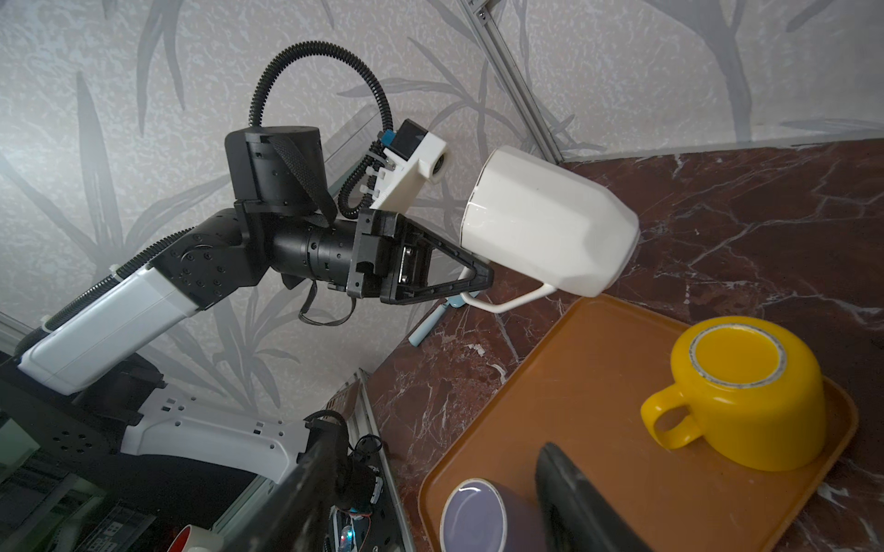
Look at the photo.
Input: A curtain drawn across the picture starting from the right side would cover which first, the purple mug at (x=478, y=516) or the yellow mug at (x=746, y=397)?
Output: the yellow mug
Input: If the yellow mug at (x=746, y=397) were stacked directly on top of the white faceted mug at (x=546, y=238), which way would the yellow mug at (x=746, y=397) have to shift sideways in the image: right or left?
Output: left
